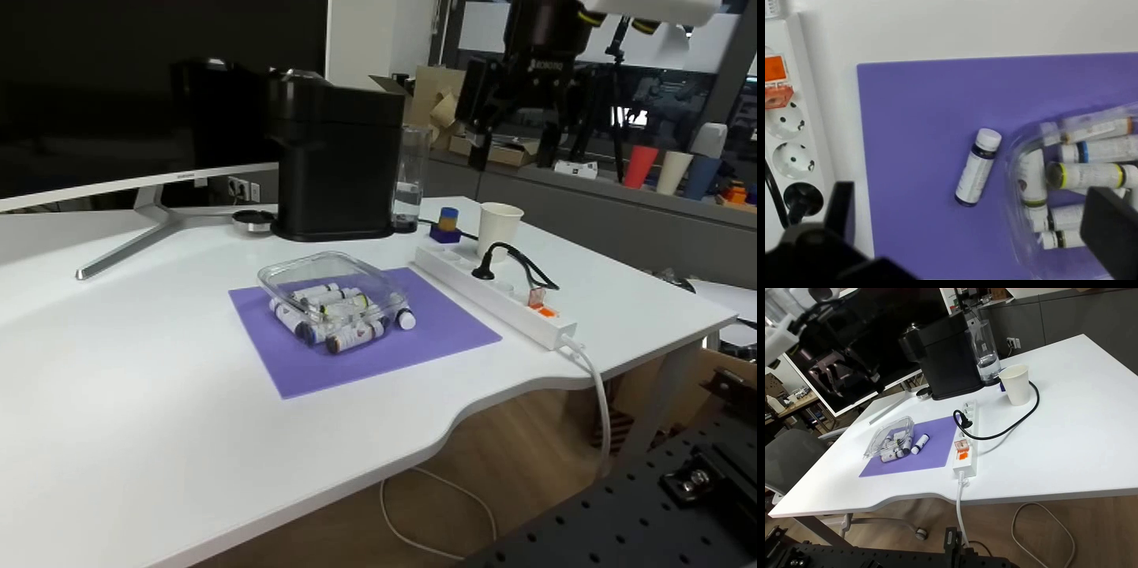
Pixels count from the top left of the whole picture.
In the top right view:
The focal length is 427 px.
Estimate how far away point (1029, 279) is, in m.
0.495
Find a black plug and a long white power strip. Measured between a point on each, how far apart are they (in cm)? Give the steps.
Black plug: at (803, 198), depth ≈ 43.0 cm
Long white power strip: at (809, 91), depth ≈ 39.9 cm
Gap across the image ≈ 10.4 cm
Depth gap = 43.0 - 39.9 = 3.1 cm
Total distance = √(gap across the image² + depth gap²) = √(10.4² + 3.1²) = 10.9 cm
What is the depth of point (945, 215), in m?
0.472
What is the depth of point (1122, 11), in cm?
36.9
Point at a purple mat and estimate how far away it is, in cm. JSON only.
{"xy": [919, 113], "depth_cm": 42.2}
